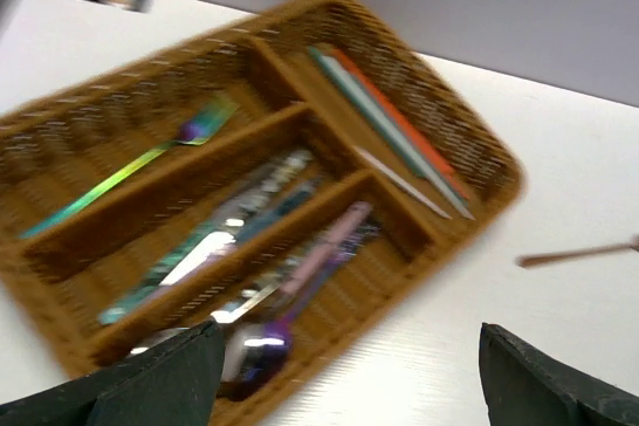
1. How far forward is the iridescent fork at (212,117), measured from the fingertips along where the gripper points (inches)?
Approx. 12 inches.
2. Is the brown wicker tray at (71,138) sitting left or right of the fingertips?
Left.
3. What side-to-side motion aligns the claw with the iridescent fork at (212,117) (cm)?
Left 14 centimeters.
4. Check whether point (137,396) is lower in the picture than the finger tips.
Yes.
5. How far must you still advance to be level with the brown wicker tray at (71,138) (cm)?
Approx. 25 centimeters.
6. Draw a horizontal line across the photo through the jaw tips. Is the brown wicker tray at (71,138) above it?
Yes.
